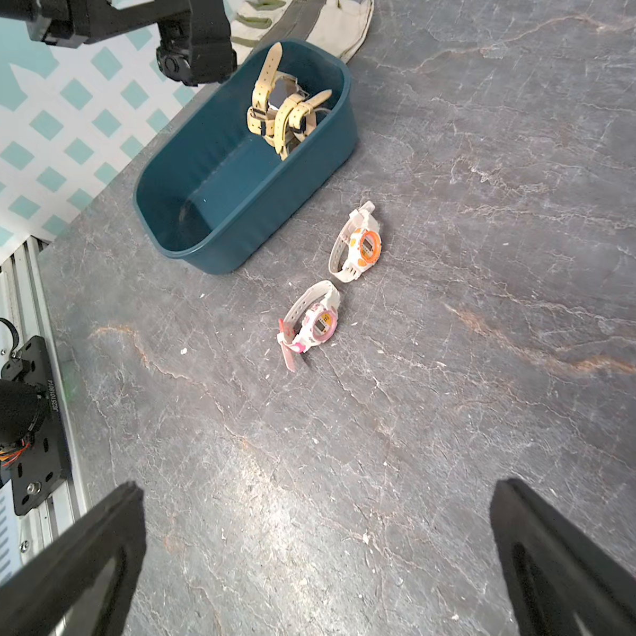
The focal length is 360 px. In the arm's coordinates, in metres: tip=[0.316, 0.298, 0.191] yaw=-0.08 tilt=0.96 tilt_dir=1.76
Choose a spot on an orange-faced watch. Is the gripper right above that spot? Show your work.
Orange-faced watch: at (360, 244)
Going straight down, the gripper lands at: (411, 499)
Error right in the image ≈ -0.020 m
Error up in the image ≈ 0.181 m
Image right, in the arm's axes = (cos(yaw), sin(yaw)) = (cos(-0.08), sin(-0.08)) = (0.997, -0.080)
Image up, in the arm's axes = (-sin(yaw), cos(yaw)) = (0.080, 0.997)
Move = error right × image right + error up × image up = -0.020 × (0.997, -0.080) + 0.181 × (0.080, 0.997) = (-0.005, 0.182) m
Goal = tip + move = (0.316, 0.298) + (-0.005, 0.182) = (0.311, 0.480) m
Distance to move = √((-0.005)² + 0.182²) = 0.182 m
Lined up (within 0.02 m)? 0.182 ≥ 0.02, so no
